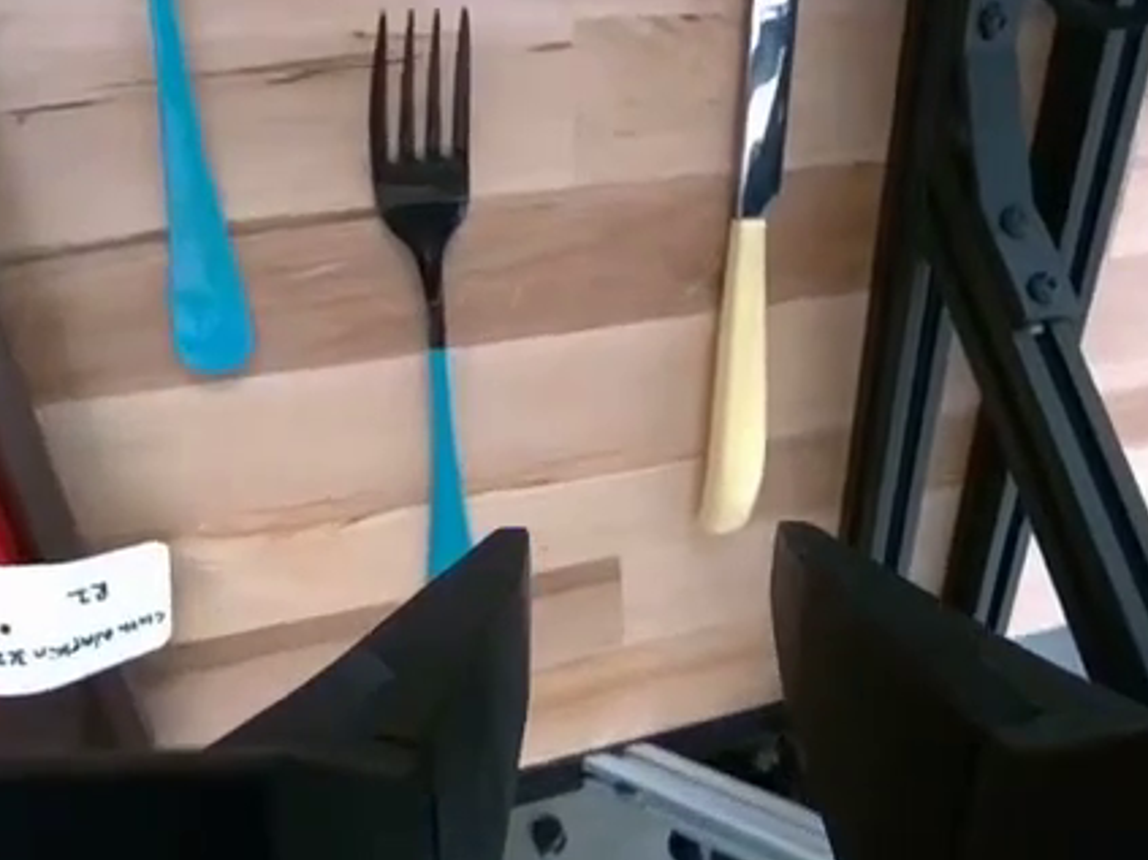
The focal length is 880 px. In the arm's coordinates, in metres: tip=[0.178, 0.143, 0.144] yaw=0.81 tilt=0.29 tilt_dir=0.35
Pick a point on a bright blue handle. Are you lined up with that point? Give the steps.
Bright blue handle: pixel (207, 297)
Where the gripper would land: (452, 217)
Offset right in the image ≈ -0.067 m
Offset up in the image ≈ -0.015 m
Image right, in the arm's axes = (cos(yaw), sin(yaw)) = (cos(0.81), sin(0.81)) = (0.689, 0.724)
Image up, in the arm's axes = (-sin(yaw), cos(yaw)) = (-0.724, 0.689)
Move = offset right * image right + offset up * image up = -0.067 * (0.689, 0.724) + (-0.015) * (-0.724, 0.689) = (-0.035, -0.059) m
Goal = tip + move = (0.178, 0.143) + (-0.035, -0.059) = (0.143, 0.084) m
Length of the move = sqrt((-0.035)^2 + (-0.059)^2) = 0.069 m
Lined up (within 0.02 m)? 0.069 >= 0.02, so no
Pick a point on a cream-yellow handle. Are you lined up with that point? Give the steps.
Cream-yellow handle: pixel (739, 389)
Where the gripper would land: (452, 217)
Offset right in the image ≈ 0.093 m
Offset up in the image ≈ -0.062 m
Image right, in the arm's axes = (cos(yaw), sin(yaw)) = (cos(0.81), sin(0.81)) = (0.689, 0.724)
Image up, in the arm's axes = (-sin(yaw), cos(yaw)) = (-0.724, 0.689)
Move = offset right * image right + offset up * image up = 0.093 * (0.689, 0.724) + (-0.062) * (-0.724, 0.689) = (0.109, 0.025) m
Goal = tip + move = (0.178, 0.143) + (0.109, 0.025) = (0.287, 0.168) m
Length of the move = sqrt(0.109^2 + 0.025^2) = 0.112 m
Lined up (within 0.02 m)? 0.112 >= 0.02, so no
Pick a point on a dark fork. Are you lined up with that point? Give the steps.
Dark fork: pixel (419, 174)
Where the gripper would land: (452, 217)
Offset right in the image ≈ -0.007 m
Offset up in the image ≈ 0.012 m
Image right, in the arm's axes = (cos(yaw), sin(yaw)) = (cos(0.81), sin(0.81)) = (0.689, 0.724)
Image up, in the arm's axes = (-sin(yaw), cos(yaw)) = (-0.724, 0.689)
Move = offset right * image right + offset up * image up = -0.007 * (0.689, 0.724) + 0.012 * (-0.724, 0.689) = (-0.014, 0.003) m
Goal = tip + move = (0.178, 0.143) + (-0.014, 0.003) = (0.164, 0.146) m
Length of the move = sqrt((-0.014)^2 + 0.003^2) = 0.014 m
Lined up (within 0.02 m)? 0.014 < 0.02, so yes
